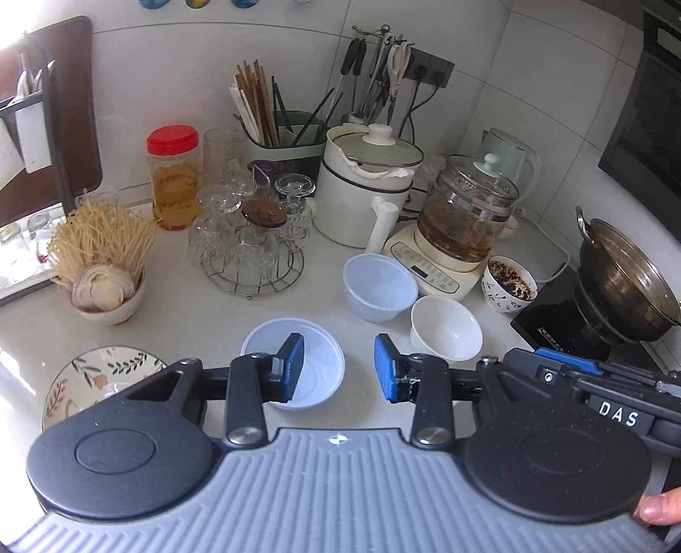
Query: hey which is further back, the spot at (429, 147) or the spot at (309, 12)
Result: the spot at (429, 147)
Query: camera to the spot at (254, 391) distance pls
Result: 7.8 centimetres
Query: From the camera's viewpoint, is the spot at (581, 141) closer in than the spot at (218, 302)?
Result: no
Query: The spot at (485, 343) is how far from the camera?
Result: 49.4 centimetres
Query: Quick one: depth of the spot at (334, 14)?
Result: 49.1 centimetres
